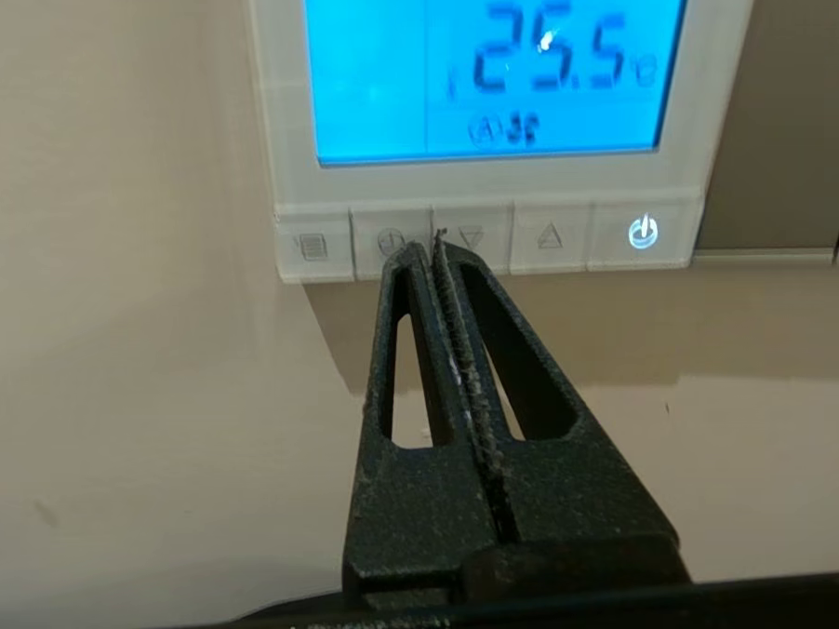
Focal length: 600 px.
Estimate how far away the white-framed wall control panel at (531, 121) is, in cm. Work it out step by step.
Real size ~ 8.0 cm
Edge pixels: (267, 121), (722, 121)
Size in the image = 722 - 267 = 455 px
Distance = focal length * real size / size in the image = 600 * 8.0 / 455 = 10.5 cm
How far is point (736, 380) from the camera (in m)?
0.154
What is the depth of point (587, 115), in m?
0.105
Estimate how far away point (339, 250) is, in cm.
11.7
